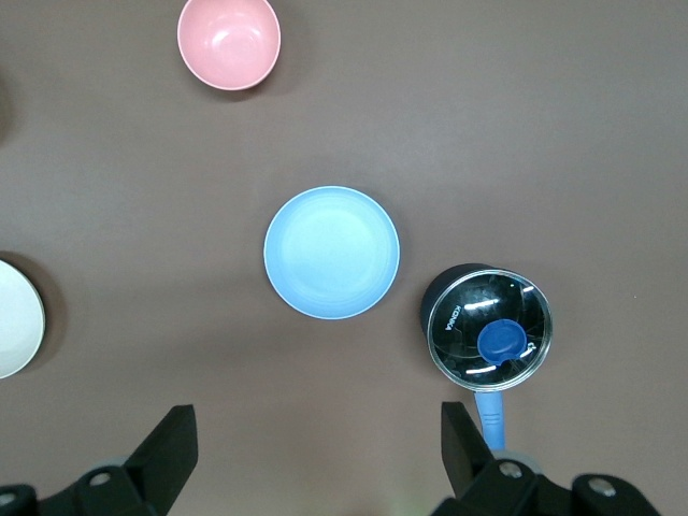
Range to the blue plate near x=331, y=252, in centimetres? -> 63.7
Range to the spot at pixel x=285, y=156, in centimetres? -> 62.3
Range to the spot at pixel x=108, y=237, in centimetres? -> 63.8
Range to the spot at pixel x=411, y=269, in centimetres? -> 64.5
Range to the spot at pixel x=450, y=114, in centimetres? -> 61.2
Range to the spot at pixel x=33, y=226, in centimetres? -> 63.3
